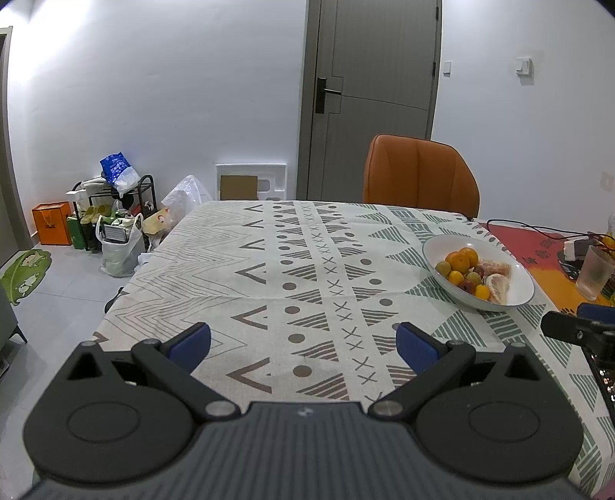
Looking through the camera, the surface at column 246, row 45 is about 1.37 m away.
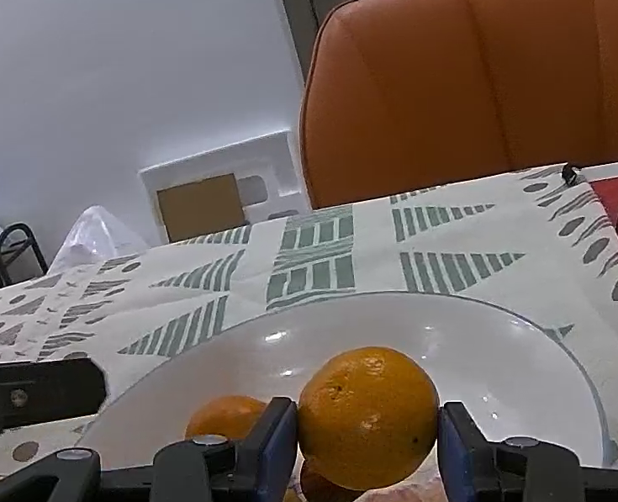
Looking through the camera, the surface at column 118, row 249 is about 1.71 m away.
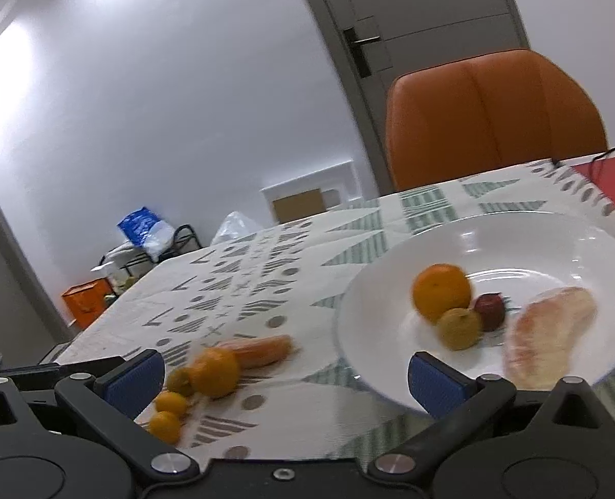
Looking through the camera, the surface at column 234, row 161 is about 1.84 m away.
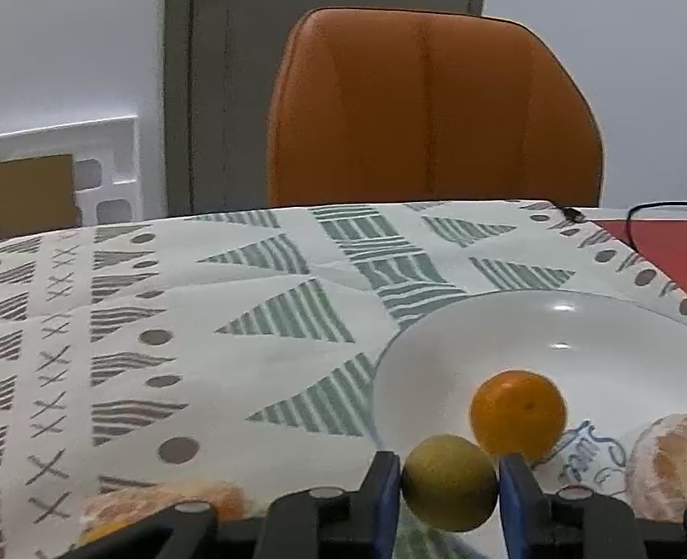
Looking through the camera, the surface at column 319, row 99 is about 0.69 m away.
